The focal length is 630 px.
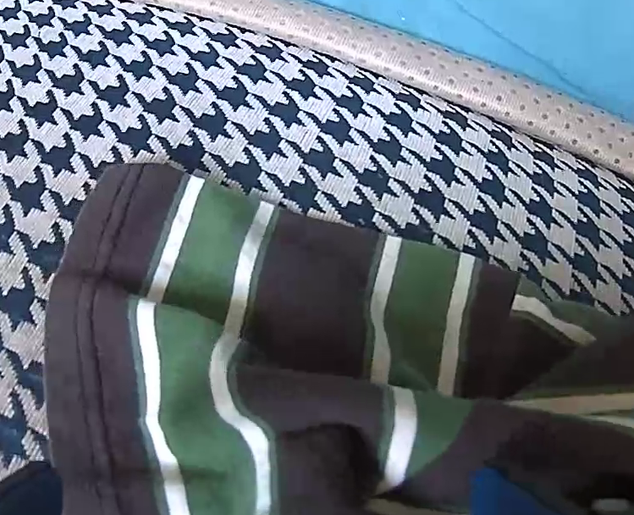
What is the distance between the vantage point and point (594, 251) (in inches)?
10.49

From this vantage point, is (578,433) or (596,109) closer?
(578,433)

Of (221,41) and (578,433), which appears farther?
(221,41)

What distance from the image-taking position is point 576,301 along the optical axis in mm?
238

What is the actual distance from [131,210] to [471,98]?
0.18 meters

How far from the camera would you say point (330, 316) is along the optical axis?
217mm

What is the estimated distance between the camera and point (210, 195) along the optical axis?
9.44 inches

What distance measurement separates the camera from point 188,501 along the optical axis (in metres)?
0.16

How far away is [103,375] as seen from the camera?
181 millimetres

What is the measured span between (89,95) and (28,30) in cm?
7.2

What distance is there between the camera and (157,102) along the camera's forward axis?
0.27 m

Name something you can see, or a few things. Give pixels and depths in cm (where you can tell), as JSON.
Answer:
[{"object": "grey dotted piping strip", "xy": [337, 29], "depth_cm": 31.4}, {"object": "striped shirt", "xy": [253, 380]}]

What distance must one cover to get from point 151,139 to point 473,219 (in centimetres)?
14.0

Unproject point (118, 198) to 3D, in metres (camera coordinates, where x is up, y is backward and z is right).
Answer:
(0.023, -0.228, -0.074)

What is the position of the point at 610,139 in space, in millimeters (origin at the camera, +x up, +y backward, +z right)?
(66, -311, 158)

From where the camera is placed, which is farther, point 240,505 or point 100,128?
point 100,128

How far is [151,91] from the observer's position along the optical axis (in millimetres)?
276
